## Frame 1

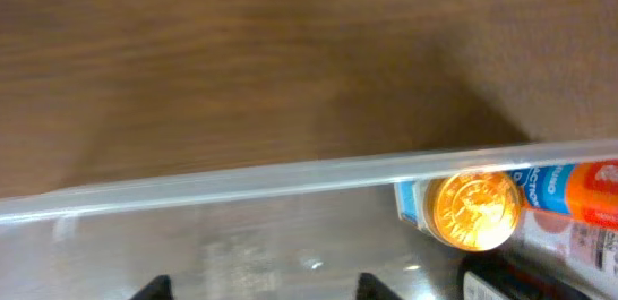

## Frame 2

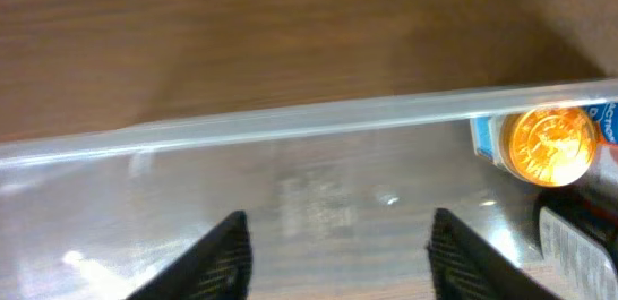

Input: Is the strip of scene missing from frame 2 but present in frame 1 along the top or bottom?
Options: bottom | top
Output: top
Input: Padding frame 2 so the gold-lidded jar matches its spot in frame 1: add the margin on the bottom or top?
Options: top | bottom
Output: top
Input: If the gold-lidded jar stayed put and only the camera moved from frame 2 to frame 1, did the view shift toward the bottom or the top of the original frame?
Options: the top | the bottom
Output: the top
